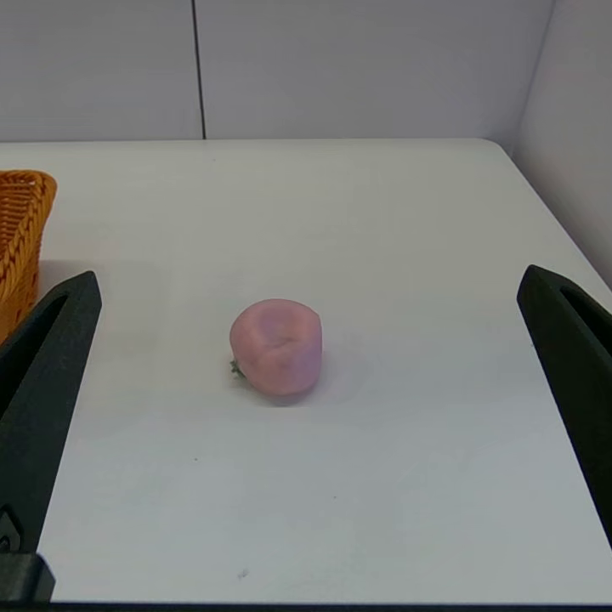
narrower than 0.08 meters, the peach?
yes
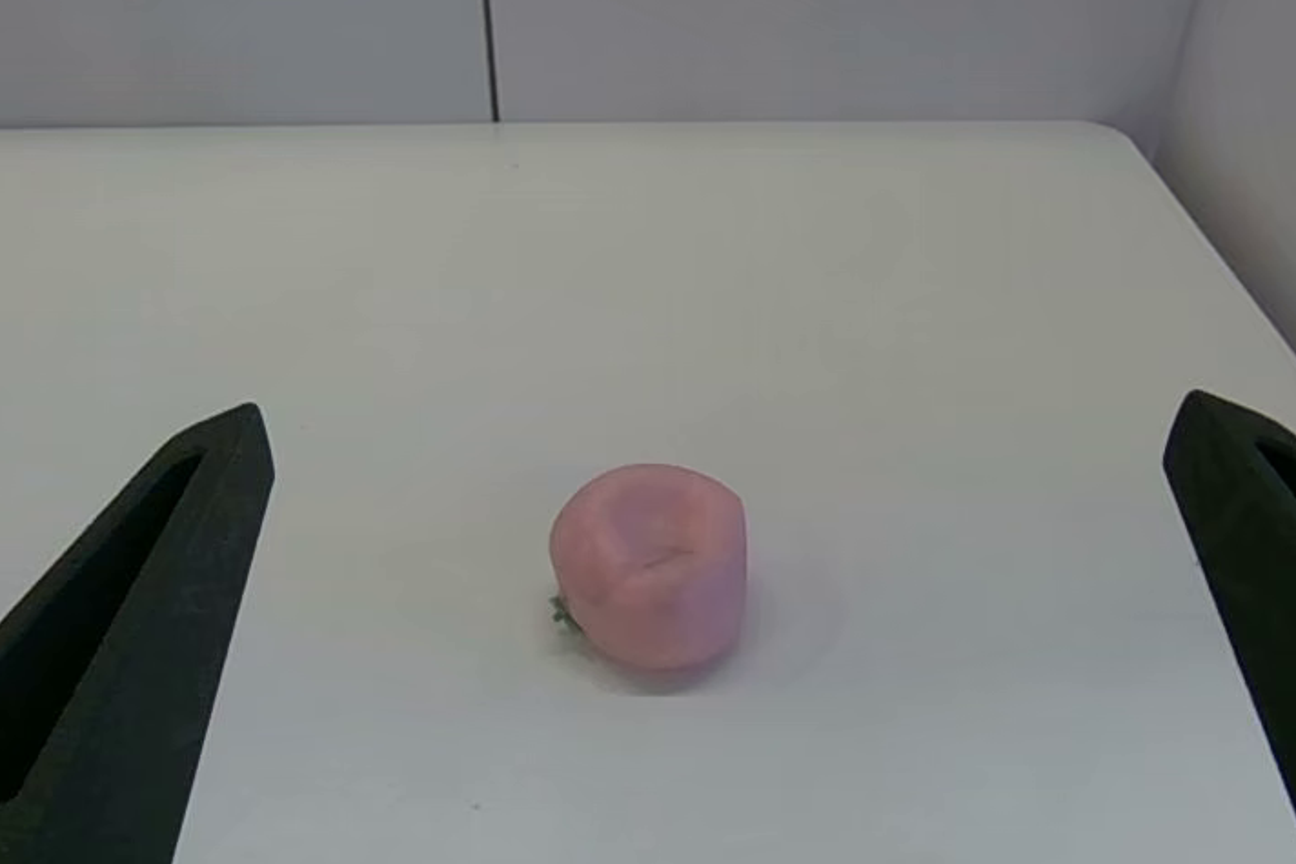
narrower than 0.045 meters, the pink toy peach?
no
